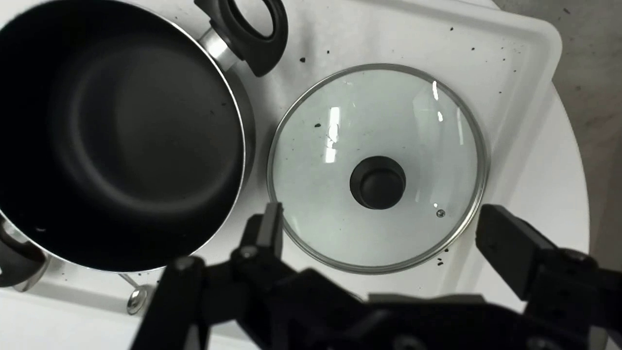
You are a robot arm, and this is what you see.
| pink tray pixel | can't see any pink tray |
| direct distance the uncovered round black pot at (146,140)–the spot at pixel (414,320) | 40.7 cm |
